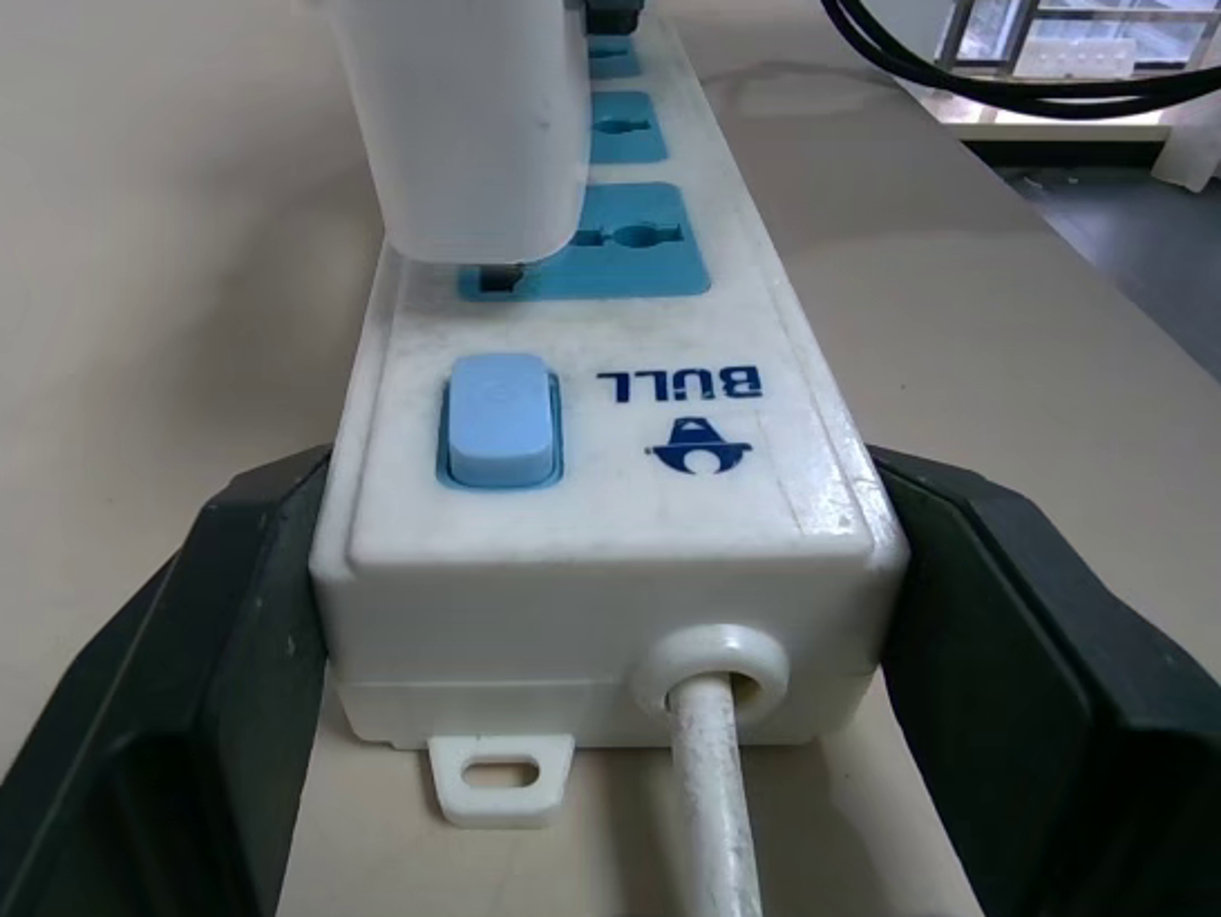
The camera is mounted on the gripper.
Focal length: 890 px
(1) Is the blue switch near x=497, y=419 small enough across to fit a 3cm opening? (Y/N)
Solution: Y
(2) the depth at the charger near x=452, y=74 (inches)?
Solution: 3.3in
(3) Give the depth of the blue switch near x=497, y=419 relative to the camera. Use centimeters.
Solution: 9.3cm
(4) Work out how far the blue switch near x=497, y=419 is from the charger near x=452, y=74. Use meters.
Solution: 0.035m
